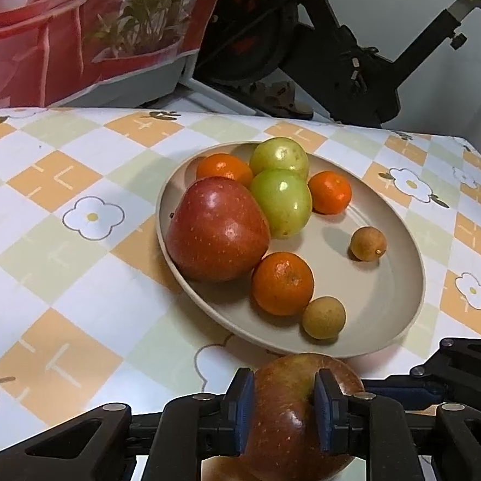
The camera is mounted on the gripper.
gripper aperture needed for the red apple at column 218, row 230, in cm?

5.7 cm

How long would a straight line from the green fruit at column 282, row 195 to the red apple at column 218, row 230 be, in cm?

7.0 cm

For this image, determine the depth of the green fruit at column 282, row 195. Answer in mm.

265 mm

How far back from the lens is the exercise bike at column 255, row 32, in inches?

43.7 in

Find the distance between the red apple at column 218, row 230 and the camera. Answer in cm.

21.2 cm

